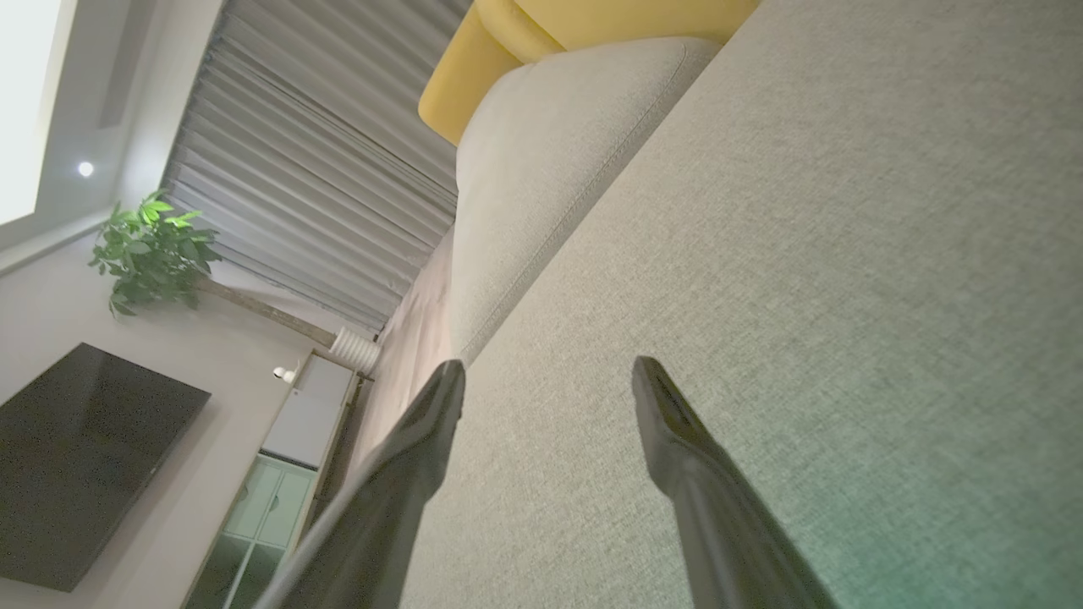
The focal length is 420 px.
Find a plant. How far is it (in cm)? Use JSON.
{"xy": [153, 255], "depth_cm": 263.1}
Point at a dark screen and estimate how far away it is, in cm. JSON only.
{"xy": [77, 458], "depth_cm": 185.1}
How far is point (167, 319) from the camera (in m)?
2.778
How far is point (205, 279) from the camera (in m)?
2.970
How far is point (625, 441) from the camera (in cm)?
18.6
